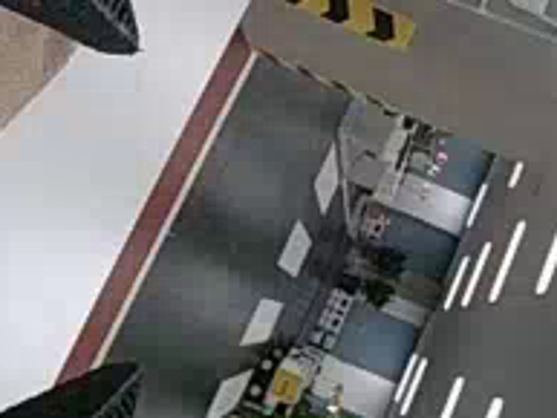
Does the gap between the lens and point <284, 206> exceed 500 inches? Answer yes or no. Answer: no
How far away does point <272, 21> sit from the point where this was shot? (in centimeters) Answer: 274 centimeters
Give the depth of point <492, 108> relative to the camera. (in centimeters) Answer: 249 centimeters
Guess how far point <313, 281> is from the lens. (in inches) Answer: 418 inches
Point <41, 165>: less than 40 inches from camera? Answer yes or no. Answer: yes
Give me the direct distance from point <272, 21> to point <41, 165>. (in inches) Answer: 94 inches
